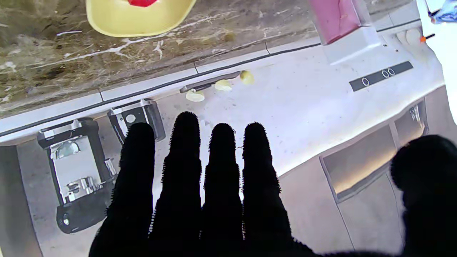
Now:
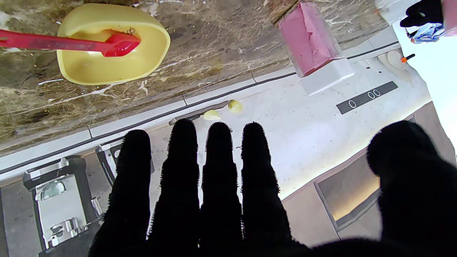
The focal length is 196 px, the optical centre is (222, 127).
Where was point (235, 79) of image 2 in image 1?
[249, 48]
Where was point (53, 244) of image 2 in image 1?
[70, 199]
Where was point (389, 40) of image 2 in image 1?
[410, 17]
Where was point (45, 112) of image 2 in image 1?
[61, 68]
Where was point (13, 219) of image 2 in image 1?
[30, 175]
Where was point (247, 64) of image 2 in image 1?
[264, 31]
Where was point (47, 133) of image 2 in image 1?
[60, 93]
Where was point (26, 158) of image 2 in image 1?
[39, 117]
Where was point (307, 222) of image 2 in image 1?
[310, 194]
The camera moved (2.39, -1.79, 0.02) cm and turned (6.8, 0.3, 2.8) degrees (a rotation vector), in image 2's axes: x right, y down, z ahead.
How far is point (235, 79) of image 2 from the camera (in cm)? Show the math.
Match in image 1: (249, 48)
Lens distortion: small
Corrected for the turn = (249, 48) rotated by (-6.8, -0.3, -2.8) degrees = (244, 73)
Shift in x = 244 - 235 = 9 px, too small to triangulate
Estimated depth ≈ 56.8 cm
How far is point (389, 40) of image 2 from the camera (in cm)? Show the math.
Match in image 1: (410, 17)
Lens distortion: too large to triangulate
Estimated depth ≈ 97.3 cm
